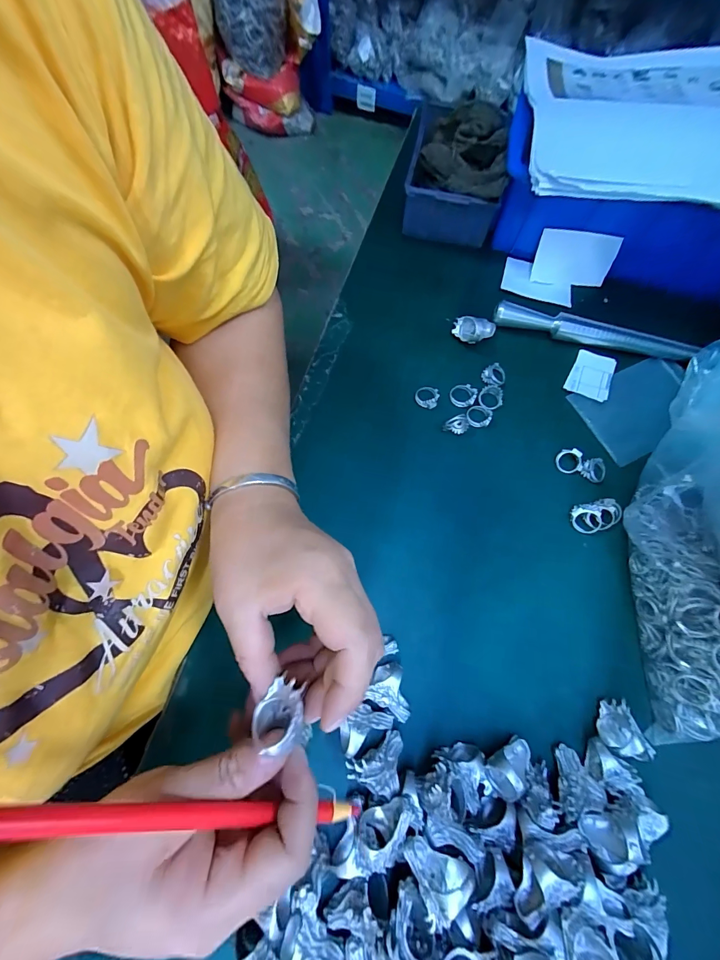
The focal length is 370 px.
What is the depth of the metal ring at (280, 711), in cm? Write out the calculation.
Edges: (281, 674), (281, 757)
Real span ≈ 4.0 cm
Span in pixels = 757 - 674 = 83 px
Distance = focal length × real span / span in pixels = 370 × 4.0 / 83 = 17.8 cm
